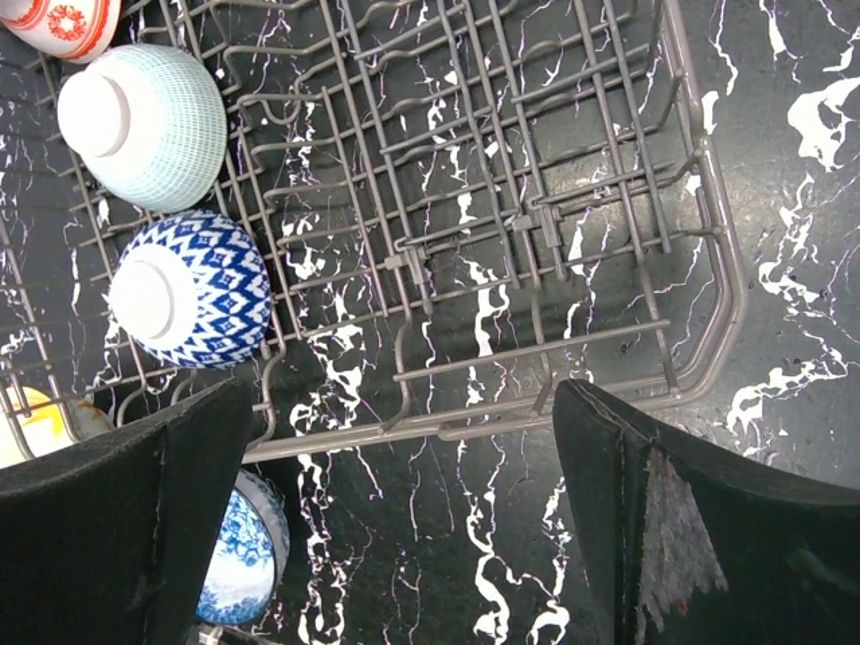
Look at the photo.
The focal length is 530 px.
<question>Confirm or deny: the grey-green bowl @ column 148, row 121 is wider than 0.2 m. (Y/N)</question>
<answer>N</answer>
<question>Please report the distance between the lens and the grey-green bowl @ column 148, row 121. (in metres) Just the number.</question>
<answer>0.322</answer>
